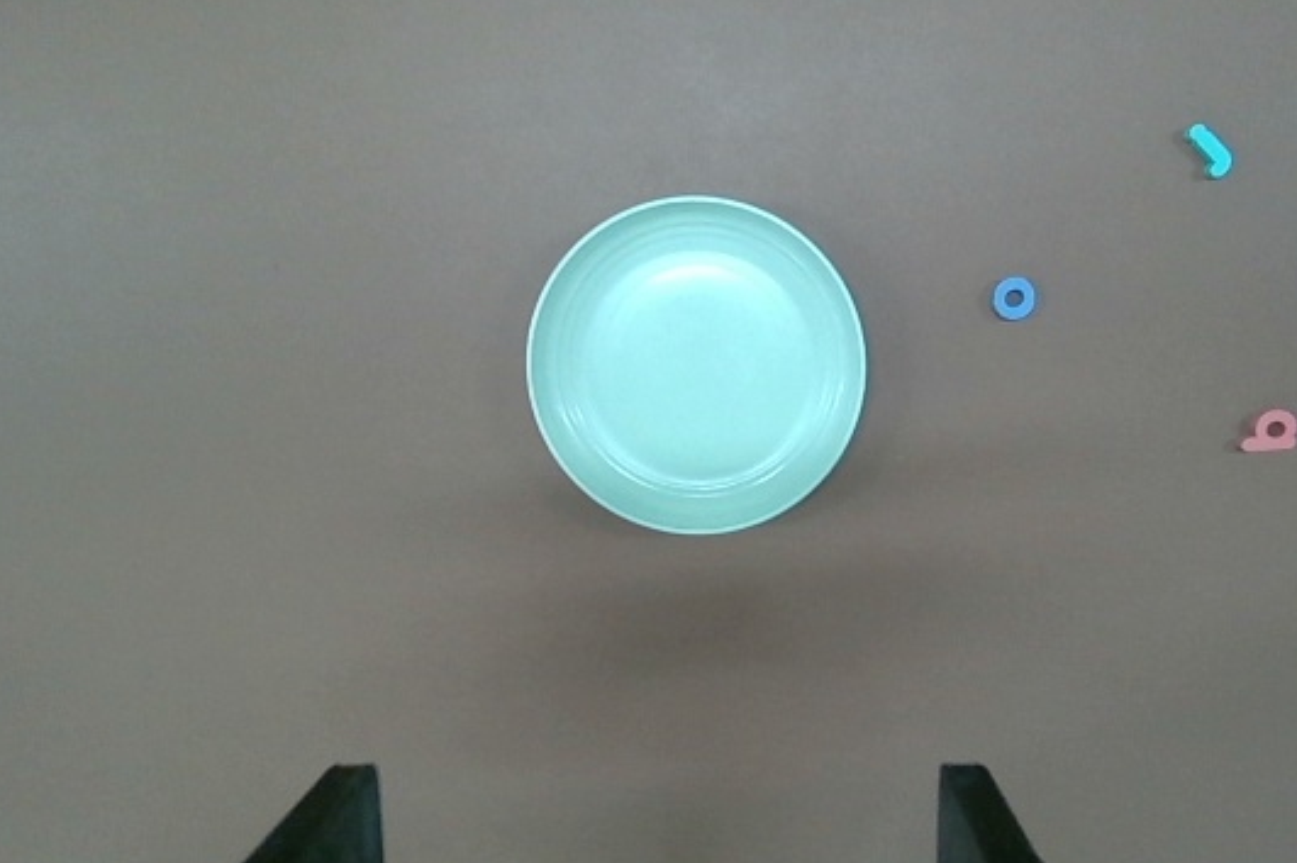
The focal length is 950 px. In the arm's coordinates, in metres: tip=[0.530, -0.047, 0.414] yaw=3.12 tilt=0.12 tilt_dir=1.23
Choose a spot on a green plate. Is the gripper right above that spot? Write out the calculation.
Green plate: at (693, 366)
Where the gripper would land: (731, 388)
Offset right in the picture ≈ -0.023 m
Offset up in the picture ≈ 0.013 m
Picture right, in the arm's axes = (cos(yaw), sin(yaw)) = (cos(3.12), sin(3.12)) = (-1.000, 0.022)
Picture up, in the arm's axes = (-sin(yaw), cos(yaw)) = (-0.022, -1.000)
Move = offset right × picture right + offset up × picture up = -0.023 × (-1.000, 0.022) + 0.013 × (-0.022, -1.000) = (0.023, -0.014) m
New position = tip + move = (0.530, -0.047) + (0.023, -0.014) = (0.553, -0.061) m
Distance to move = √(0.023² + (-0.014)²) = 0.027 m
Lined up (within 0.02 m)? 0.027 ≥ 0.02, so no
